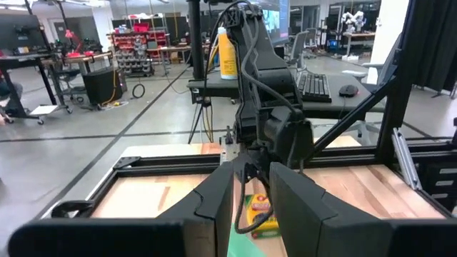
- where's the box at pixel (255, 200) from the tool tip, lateral vertical and depth
Don't use digits.
- Right by four centimetres / down by twenty-six centimetres / forward by thirty-three centimetres
